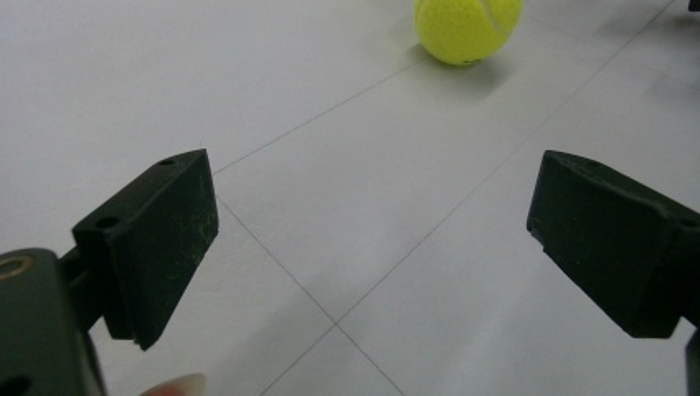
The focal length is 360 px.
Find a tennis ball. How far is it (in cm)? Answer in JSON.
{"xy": [464, 28], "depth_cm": 20.7}
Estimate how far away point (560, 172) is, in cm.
8.3
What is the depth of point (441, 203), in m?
0.17
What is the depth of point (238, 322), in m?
0.12
